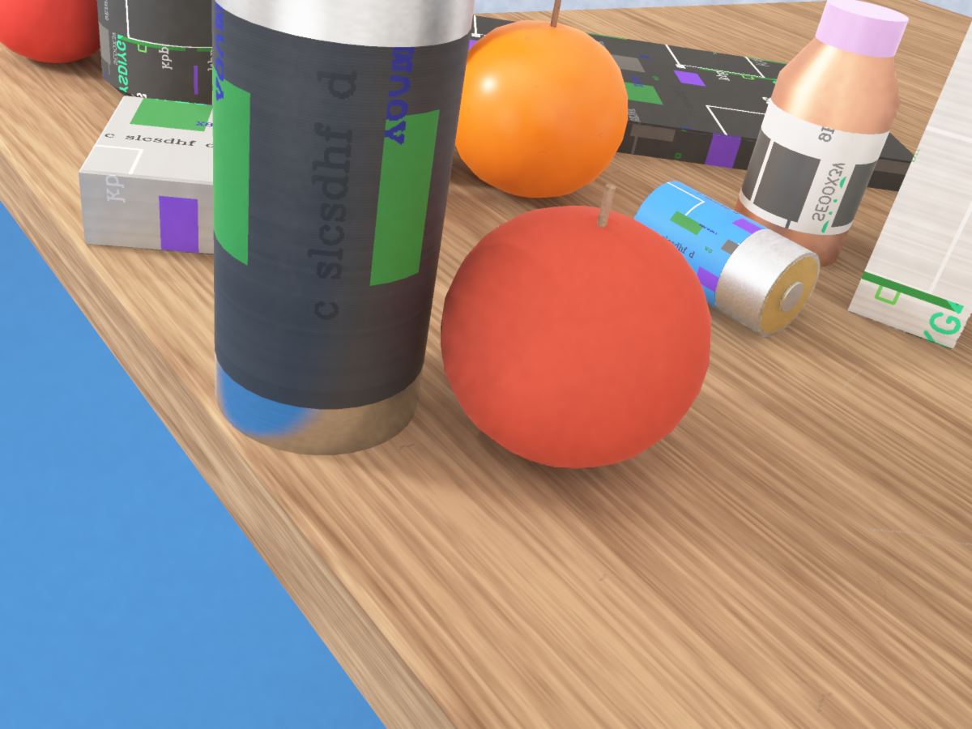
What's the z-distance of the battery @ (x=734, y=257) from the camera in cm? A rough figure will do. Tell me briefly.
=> 32 cm from the camera.
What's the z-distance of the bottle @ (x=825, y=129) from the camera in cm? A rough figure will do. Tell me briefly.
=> 35 cm from the camera.
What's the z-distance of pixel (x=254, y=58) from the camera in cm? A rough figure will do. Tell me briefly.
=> 19 cm from the camera.
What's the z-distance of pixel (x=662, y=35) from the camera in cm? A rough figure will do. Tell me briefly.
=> 68 cm from the camera.
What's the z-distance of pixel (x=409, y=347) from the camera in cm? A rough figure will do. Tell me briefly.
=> 24 cm from the camera.
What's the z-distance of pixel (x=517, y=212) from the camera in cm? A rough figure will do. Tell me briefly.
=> 38 cm from the camera.
